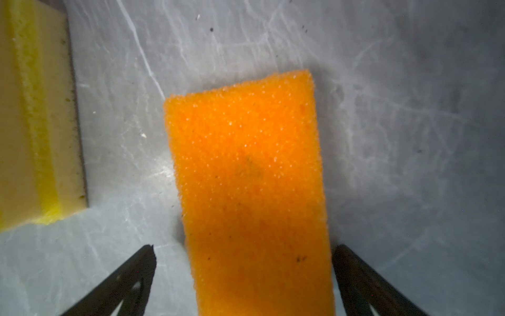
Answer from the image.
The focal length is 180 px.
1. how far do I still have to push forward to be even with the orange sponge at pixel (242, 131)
1.3 cm.
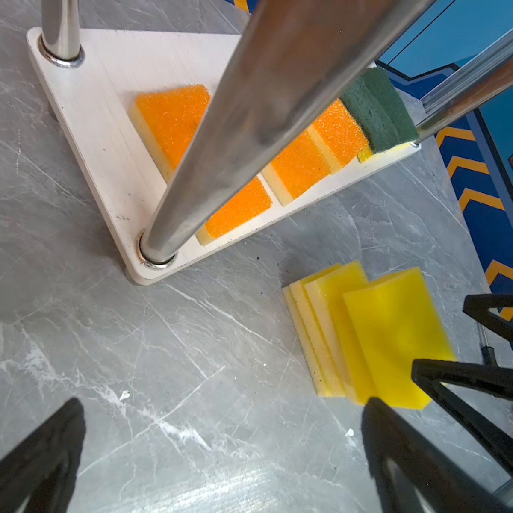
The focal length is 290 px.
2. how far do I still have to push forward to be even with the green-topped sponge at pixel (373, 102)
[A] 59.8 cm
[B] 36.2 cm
B
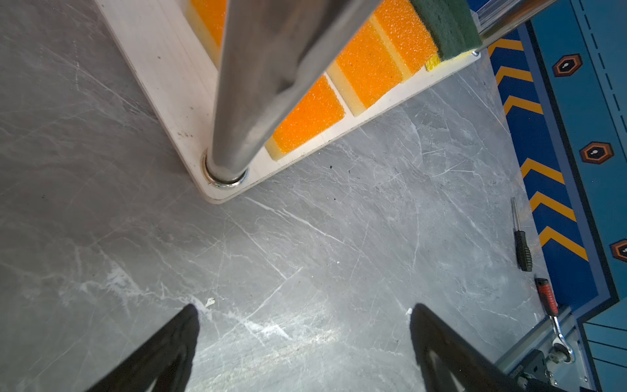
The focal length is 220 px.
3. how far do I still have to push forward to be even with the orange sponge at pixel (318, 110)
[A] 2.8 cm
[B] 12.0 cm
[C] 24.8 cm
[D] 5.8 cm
B
